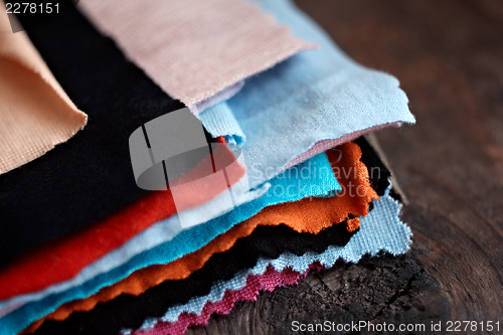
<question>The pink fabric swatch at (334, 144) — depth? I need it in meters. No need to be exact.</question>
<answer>0.19</answer>
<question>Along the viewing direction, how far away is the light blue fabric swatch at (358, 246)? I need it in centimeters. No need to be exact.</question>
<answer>19</answer>
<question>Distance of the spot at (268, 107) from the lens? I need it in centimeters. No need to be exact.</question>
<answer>20</answer>
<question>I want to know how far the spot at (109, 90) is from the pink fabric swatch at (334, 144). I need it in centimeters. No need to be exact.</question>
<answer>5</answer>
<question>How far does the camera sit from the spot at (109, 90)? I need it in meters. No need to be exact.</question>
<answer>0.20</answer>
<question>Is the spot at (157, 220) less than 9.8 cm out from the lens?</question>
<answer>no</answer>
